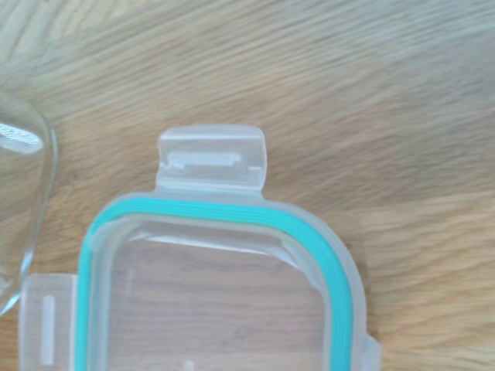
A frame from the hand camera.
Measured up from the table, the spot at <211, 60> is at 0.0 in.
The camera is 6.6 in above the table.
